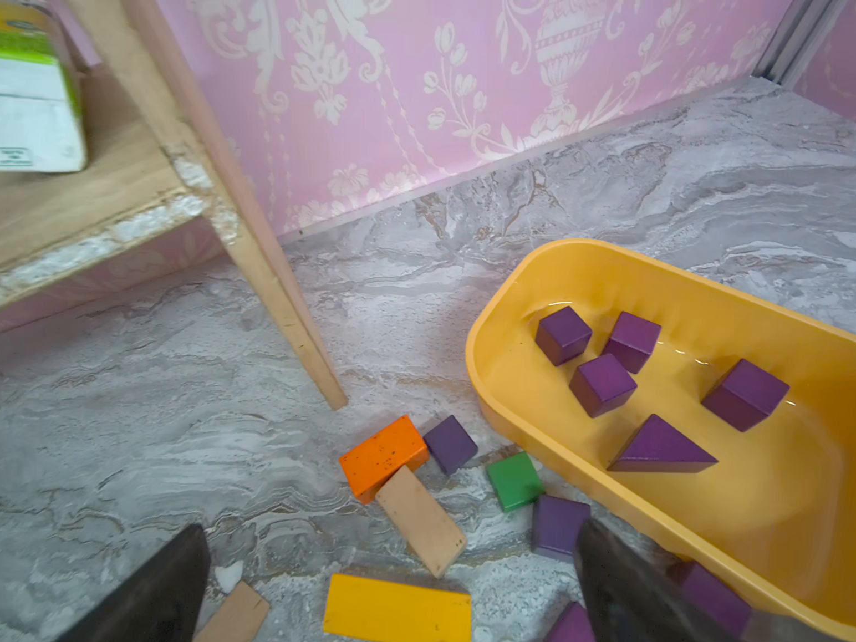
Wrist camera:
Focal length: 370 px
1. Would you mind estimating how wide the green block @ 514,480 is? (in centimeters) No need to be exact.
3 centimeters
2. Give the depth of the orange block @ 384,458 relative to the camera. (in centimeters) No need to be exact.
27 centimeters
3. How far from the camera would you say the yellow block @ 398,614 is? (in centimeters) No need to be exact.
23 centimeters
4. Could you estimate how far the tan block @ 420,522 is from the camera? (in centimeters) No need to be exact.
24 centimeters
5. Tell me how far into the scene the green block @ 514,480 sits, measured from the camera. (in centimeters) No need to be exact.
26 centimeters
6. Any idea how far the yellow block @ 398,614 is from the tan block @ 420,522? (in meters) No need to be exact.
0.05 meters
